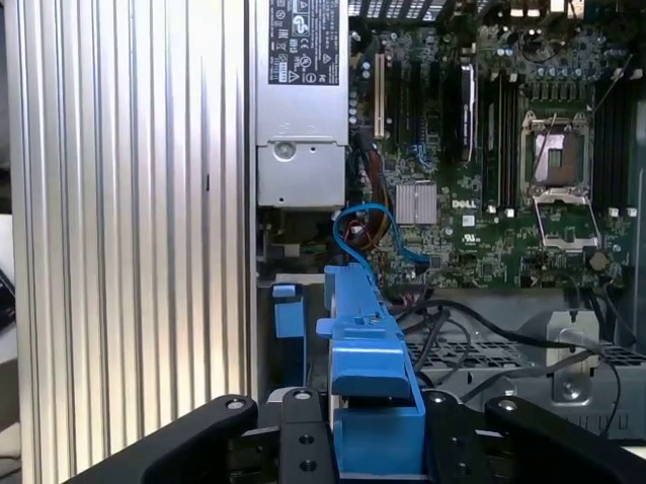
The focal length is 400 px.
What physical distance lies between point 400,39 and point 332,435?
0.43 meters

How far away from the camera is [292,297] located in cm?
30.1

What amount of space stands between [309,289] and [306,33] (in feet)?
0.60

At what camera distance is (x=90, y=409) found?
446 mm

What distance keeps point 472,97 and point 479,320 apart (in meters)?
0.24

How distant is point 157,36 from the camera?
0.44 m

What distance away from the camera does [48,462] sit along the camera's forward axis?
0.45 meters

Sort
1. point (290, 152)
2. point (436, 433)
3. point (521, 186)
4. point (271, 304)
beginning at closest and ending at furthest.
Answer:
point (436, 433) < point (290, 152) < point (271, 304) < point (521, 186)

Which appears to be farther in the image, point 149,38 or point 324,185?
point 149,38

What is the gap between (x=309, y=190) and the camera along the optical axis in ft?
0.95

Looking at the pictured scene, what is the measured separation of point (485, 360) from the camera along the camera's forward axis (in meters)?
0.39

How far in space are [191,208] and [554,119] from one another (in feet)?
1.34

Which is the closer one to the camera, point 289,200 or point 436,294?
point 289,200

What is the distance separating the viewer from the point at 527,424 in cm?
10.1

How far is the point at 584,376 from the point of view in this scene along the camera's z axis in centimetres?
36.7

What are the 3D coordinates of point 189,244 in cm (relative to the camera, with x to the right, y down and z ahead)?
(-14.9, 0.3, 44.8)

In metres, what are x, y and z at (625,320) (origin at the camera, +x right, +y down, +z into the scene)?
(0.340, 0.088, 0.446)
